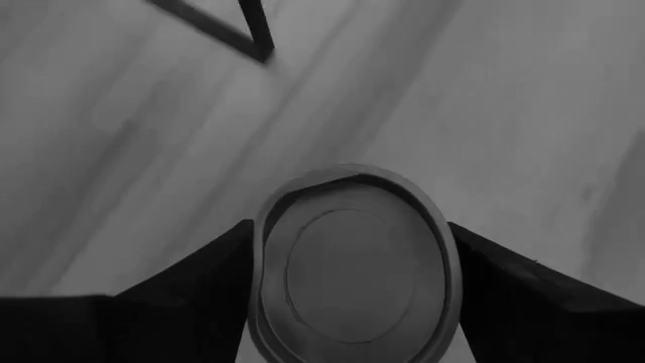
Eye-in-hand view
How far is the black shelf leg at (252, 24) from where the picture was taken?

about 6.1in

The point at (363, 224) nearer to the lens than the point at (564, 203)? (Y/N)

Y

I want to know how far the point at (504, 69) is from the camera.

about 6.7in

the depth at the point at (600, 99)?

about 6.5in

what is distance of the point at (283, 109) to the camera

about 6.7in

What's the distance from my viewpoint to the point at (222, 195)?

about 6.3in

